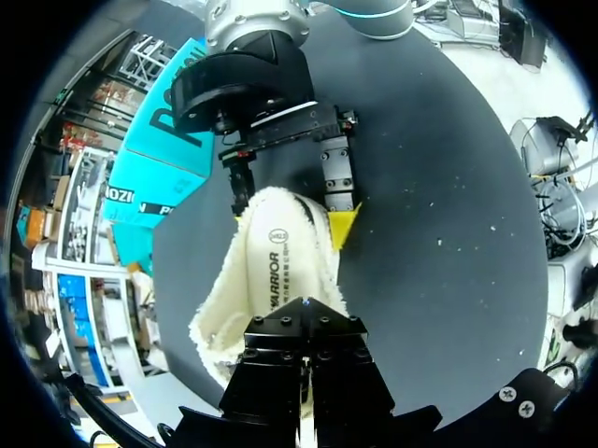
Okay, the spot at (232,157) versus the spot at (291,147): which one's closer to the camera? The spot at (232,157)
Okay, the spot at (291,232) versus the spot at (183,186): which one's closer to the camera? The spot at (291,232)
Okay, the spot at (181,373) versus the spot at (368,96): which one's closer to the camera? The spot at (368,96)
does the spot at (185,271) sit further than 10 cm away from the lens
Reply YES or NO. YES
